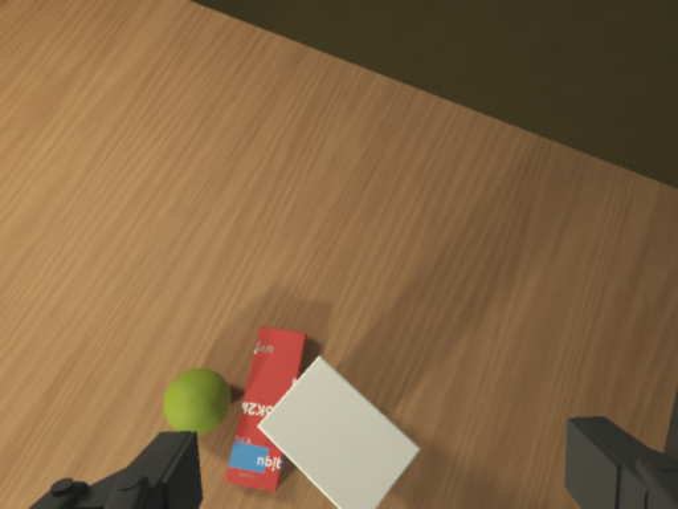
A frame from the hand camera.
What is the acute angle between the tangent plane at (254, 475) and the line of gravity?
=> Around 90°.
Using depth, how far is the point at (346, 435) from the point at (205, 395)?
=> Around 8.1 inches.
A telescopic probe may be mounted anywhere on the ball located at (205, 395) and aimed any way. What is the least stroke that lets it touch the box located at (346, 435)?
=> Around 2.4 inches.
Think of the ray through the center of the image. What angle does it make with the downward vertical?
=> Around 19°.
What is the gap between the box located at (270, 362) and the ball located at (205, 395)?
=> Around 0.4 inches.
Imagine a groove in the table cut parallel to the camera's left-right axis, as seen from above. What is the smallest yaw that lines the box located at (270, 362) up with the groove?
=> Around 81°.
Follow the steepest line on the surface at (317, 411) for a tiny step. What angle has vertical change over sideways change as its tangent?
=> Around 0°.
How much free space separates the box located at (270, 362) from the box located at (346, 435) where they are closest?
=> Around 0.2 inches.
